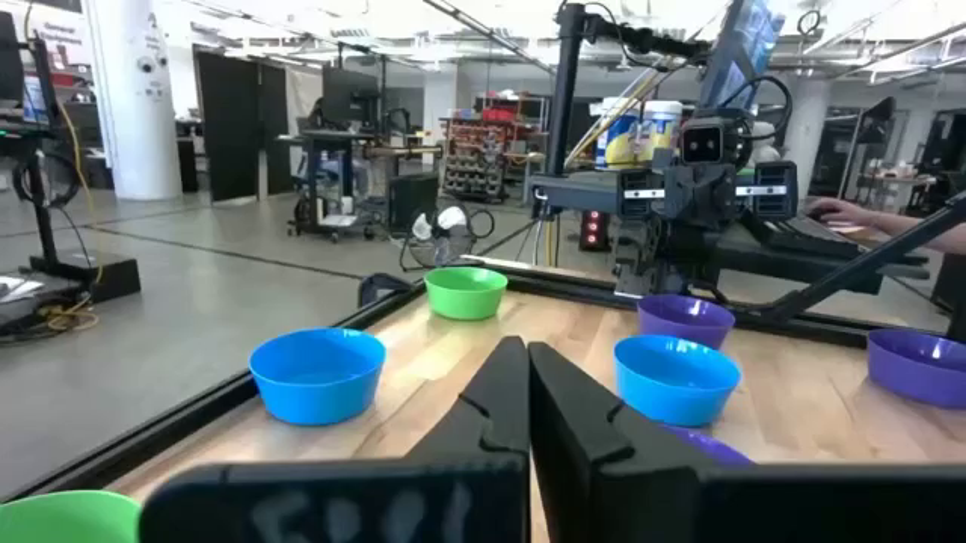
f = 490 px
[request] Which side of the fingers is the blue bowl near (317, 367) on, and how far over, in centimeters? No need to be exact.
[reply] Left 15 centimetres
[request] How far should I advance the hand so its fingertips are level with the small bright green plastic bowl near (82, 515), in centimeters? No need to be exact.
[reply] 10 centimetres
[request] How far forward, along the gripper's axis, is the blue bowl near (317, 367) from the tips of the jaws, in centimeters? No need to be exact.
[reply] 26 centimetres
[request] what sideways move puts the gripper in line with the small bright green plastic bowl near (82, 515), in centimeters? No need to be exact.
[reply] Left 23 centimetres
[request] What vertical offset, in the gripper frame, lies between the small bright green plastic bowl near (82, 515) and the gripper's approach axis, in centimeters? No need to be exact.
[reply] Down 16 centimetres
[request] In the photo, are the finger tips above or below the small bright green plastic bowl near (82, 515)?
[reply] Above
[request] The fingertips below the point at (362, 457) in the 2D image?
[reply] No
